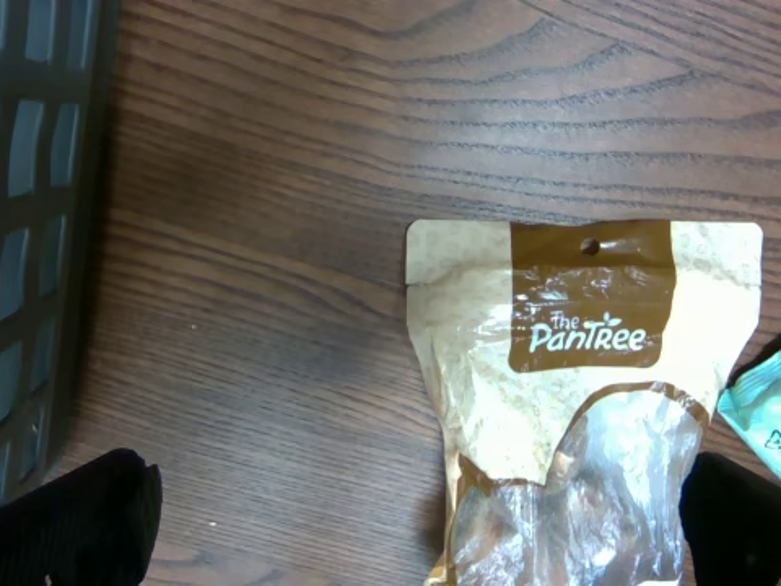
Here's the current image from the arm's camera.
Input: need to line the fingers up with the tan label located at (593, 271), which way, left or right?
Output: right
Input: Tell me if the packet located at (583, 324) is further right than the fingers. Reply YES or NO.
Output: YES
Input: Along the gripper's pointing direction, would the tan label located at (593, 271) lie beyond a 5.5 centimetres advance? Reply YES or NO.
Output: YES
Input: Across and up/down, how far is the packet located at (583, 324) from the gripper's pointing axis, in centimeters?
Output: right 7.5; down 3.5
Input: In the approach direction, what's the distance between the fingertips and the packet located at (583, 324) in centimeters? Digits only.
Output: 12.0
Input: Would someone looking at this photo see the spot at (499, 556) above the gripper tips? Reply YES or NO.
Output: NO
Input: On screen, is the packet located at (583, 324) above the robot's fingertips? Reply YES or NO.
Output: YES
